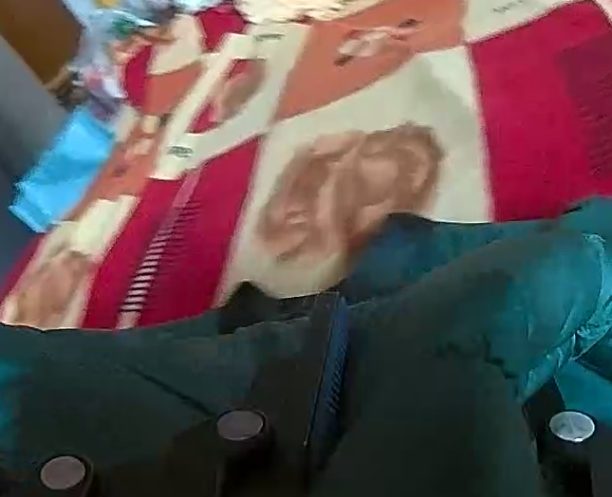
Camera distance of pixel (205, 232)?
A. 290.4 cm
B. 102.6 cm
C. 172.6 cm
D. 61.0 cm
D.
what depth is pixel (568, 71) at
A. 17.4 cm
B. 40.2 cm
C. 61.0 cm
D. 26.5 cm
B.
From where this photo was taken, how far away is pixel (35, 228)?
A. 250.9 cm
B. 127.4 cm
B.
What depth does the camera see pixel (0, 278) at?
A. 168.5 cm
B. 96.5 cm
A.
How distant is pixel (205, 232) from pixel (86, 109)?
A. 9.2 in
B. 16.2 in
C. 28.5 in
C.
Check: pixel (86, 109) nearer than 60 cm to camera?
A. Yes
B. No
B.
